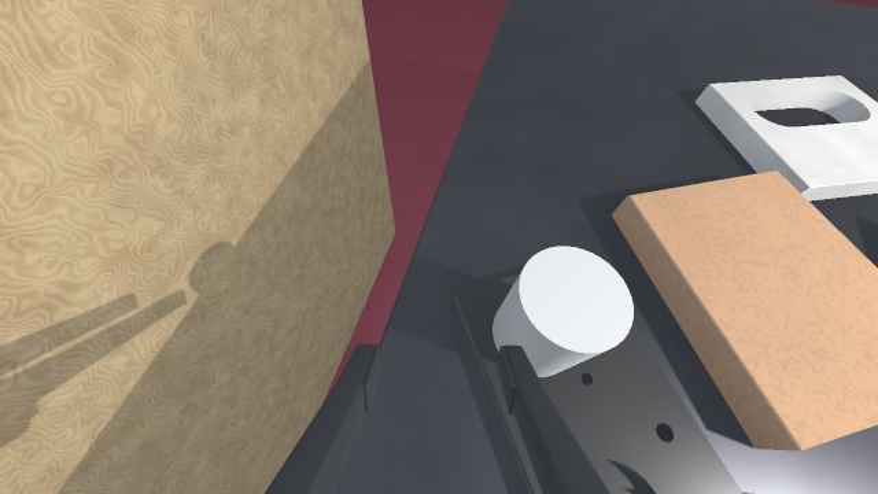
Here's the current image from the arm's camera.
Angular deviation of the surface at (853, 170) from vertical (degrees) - 90 deg
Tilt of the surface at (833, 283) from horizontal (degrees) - 0 deg
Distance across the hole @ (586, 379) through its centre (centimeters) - 0.6 cm
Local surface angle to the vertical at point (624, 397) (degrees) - 90 deg
